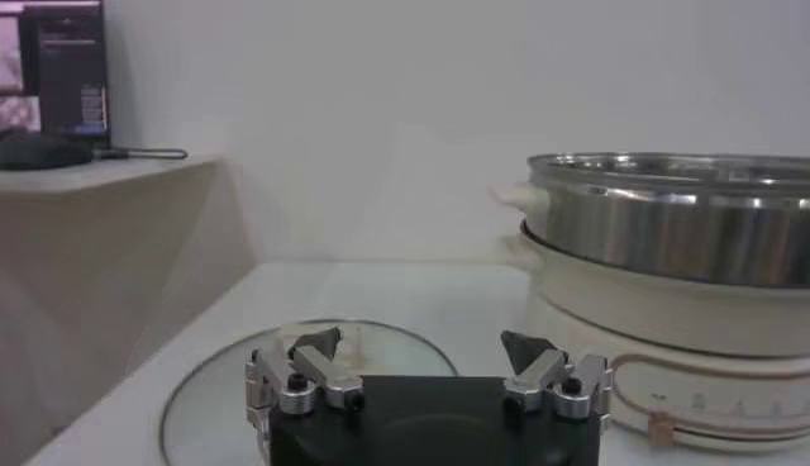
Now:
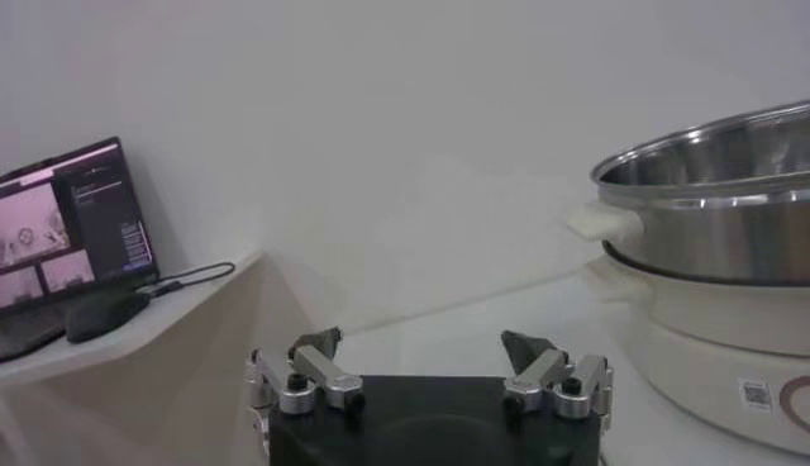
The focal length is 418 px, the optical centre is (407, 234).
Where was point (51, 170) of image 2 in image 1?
[21, 5]
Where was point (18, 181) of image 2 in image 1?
out of view
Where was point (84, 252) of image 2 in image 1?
[36, 100]
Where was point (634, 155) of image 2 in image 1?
[571, 160]
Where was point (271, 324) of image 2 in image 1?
[209, 229]
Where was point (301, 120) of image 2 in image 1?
[293, 41]
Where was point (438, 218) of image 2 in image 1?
[395, 174]
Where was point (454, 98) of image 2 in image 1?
[442, 66]
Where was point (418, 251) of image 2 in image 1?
[367, 200]
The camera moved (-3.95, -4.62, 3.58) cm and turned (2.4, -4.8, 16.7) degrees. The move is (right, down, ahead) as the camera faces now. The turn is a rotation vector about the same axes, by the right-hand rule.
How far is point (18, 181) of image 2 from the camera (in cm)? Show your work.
Same point in image 1: out of view, so can't triangulate
Depth ≈ 73.1 cm
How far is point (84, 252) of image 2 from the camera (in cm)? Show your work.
Same point in image 1: (36, 100)
Lens distortion: small
With the camera's turn undone = (36, 100) rotated by (-2.4, 4.8, -16.7) degrees = (78, 226)
Shift in y = 226 - 252 = -26 px
Pixels from centre = 226 - 234 = -8 px
Depth = (focal length × move down - pixels from centre × move ahead) / shift = (418 × (-4.62) - (-8) × 3.58) / (-26) = (-1931.16 - (-28.64)) / (-26) = -1902.52 / (-26) = 73.2 cm
